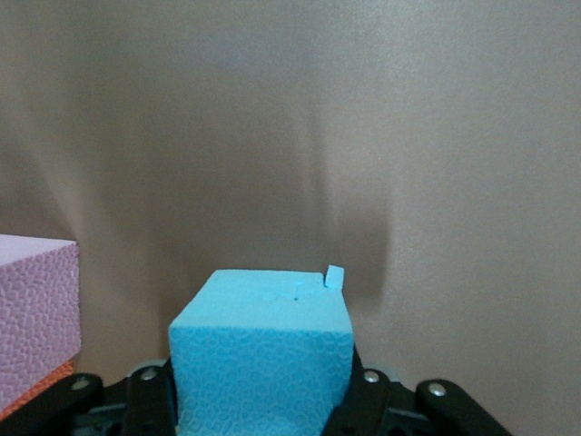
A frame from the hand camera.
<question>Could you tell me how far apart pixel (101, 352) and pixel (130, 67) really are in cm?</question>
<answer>Approximately 14 cm</answer>
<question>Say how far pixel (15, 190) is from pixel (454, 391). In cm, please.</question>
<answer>Approximately 21 cm</answer>
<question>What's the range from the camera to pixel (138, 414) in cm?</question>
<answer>Approximately 9 cm</answer>
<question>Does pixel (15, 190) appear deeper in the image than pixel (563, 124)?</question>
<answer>Yes</answer>
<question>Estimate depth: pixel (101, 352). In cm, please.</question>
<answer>Approximately 18 cm</answer>
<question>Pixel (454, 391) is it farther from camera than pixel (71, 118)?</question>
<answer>No</answer>
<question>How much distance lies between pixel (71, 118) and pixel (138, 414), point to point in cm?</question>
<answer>Approximately 14 cm</answer>
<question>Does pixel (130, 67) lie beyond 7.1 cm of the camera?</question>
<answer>Yes</answer>
